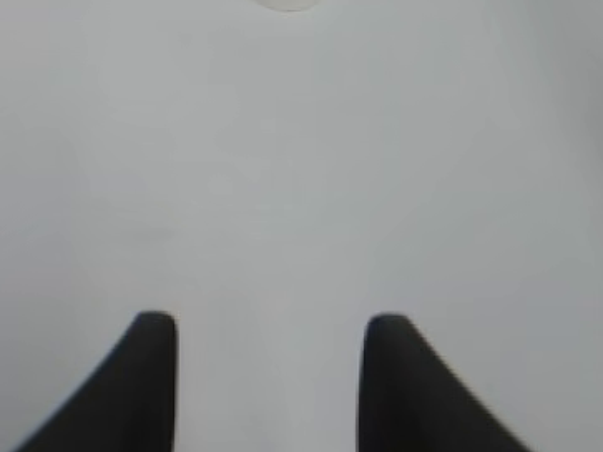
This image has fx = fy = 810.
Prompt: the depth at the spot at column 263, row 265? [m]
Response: 0.397 m.

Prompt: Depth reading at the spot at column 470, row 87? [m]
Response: 0.475 m.

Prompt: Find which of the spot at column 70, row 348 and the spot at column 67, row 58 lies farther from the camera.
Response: The spot at column 67, row 58.

